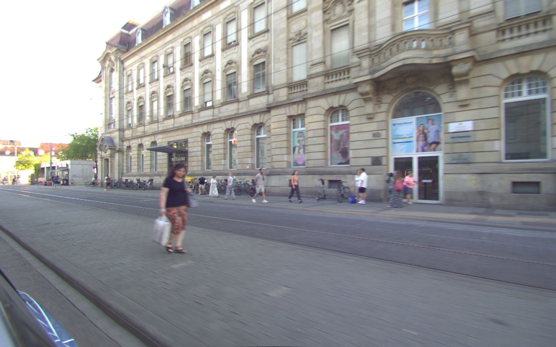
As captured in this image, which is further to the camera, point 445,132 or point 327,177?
point 327,177

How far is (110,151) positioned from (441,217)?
1605 inches

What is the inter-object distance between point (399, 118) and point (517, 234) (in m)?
9.50

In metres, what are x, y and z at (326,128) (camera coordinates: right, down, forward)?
(3.27, -2.63, 17.81)

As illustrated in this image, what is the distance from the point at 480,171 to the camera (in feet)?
40.4

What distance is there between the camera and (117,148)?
127 feet

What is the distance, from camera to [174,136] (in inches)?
1203

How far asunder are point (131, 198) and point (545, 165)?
23.4m

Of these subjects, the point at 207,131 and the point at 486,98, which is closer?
the point at 486,98

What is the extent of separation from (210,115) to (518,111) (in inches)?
860

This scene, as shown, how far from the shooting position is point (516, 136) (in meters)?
14.9

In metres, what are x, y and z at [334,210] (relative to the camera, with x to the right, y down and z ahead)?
(2.34, 1.43, 11.19)

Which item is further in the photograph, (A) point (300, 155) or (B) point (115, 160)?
(B) point (115, 160)

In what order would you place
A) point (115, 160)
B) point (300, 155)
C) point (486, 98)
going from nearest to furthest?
point (486, 98)
point (300, 155)
point (115, 160)

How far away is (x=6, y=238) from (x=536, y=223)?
13.8 metres

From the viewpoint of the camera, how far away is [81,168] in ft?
180

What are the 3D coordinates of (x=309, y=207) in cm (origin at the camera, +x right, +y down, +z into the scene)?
(155, 145, 1227)

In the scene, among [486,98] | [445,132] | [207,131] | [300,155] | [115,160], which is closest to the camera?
[486,98]

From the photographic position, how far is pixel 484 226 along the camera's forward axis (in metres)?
7.80

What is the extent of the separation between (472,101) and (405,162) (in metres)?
8.03

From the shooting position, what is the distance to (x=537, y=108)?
14.5 meters

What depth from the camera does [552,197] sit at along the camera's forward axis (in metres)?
10.9

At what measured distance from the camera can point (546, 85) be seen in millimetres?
11605
